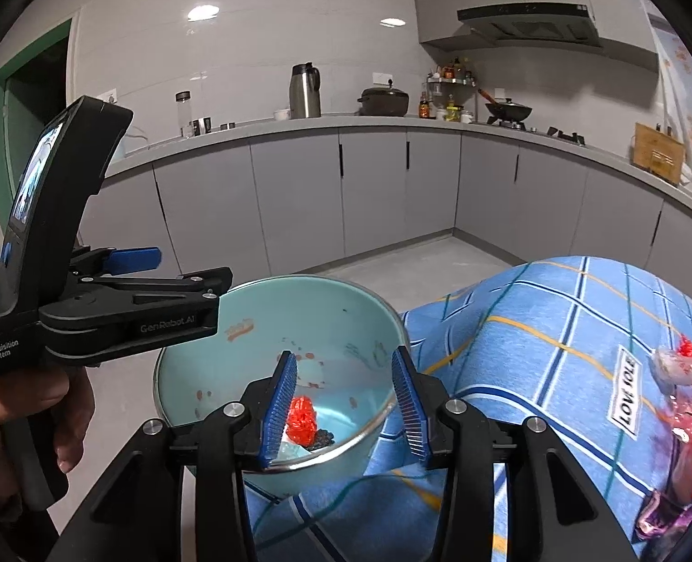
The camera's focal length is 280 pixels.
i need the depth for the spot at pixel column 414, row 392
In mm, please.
Roughly 88 millimeters from the viewpoint.
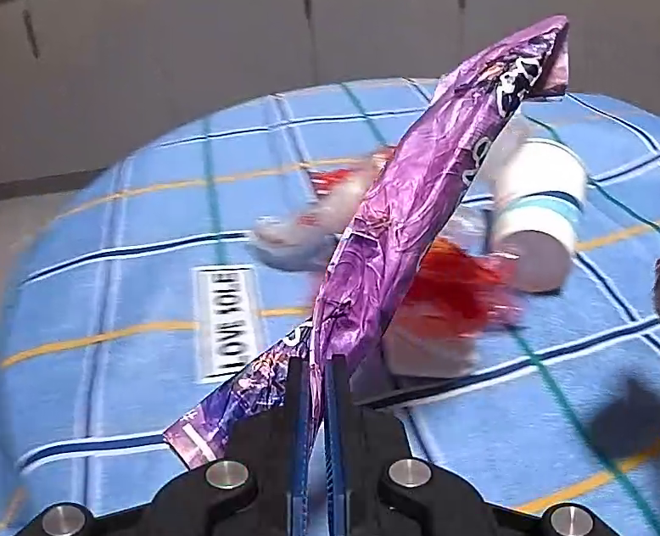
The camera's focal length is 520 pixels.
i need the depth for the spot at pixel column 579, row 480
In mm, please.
Roughly 206 millimeters from the viewpoint.
